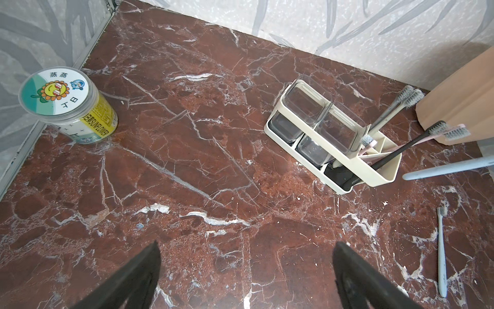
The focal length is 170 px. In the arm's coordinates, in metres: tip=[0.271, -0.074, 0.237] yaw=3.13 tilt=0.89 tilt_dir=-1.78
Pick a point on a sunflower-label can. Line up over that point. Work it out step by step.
Sunflower-label can: pixel (59, 94)
Spot straight below the gripper: (215, 238)
Error right in the image ≈ -0.232 m
Error up in the image ≈ 0.174 m
Image right, in the arm's axes = (cos(yaw), sin(yaw)) = (cos(3.13), sin(3.13)) = (-1.000, 0.012)
Image up, in the arm's axes = (-sin(yaw), cos(yaw)) = (-0.012, -1.000)
Move = error right × image right + error up × image up = -0.232 × (-1.000, 0.012) + 0.174 × (-0.012, -1.000) = (0.230, -0.177) m
New position = tip + move = (0.271, -0.074) + (0.230, -0.177) = (0.501, -0.251) m
Length of the move = √(0.230² + (-0.177)²) = 0.290 m
Lined up before the move (within 0.02 m)? 0.290 ≥ 0.02, so no
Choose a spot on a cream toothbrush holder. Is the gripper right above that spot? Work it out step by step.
Cream toothbrush holder: pixel (379, 177)
Spot straight below the gripper: (215, 238)
Error right in the image ≈ 0.252 m
Error up in the image ≈ 0.085 m
Image right, in the arm's axes = (cos(yaw), sin(yaw)) = (cos(3.13), sin(3.13)) = (-1.000, 0.012)
Image up, in the arm's axes = (-sin(yaw), cos(yaw)) = (-0.012, -1.000)
Move = error right × image right + error up × image up = 0.252 × (-1.000, 0.012) + 0.085 × (-0.012, -1.000) = (-0.253, -0.082) m
New position = tip + move = (0.271, -0.074) + (-0.253, -0.082) = (0.018, -0.156) m
Length of the move = √((-0.253)² + (-0.082)²) = 0.266 m
Lined up (within 0.02 m)? 0.266 ≥ 0.02, so no
